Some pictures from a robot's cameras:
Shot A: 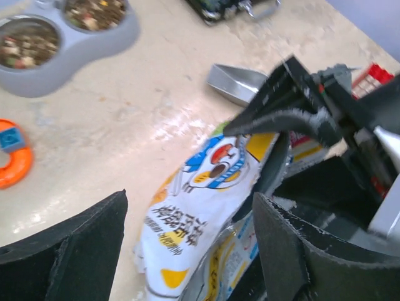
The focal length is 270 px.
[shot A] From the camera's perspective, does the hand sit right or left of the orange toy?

Right.

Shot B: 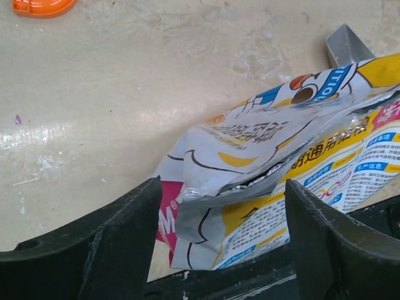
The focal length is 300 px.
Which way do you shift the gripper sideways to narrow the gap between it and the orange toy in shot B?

Left.

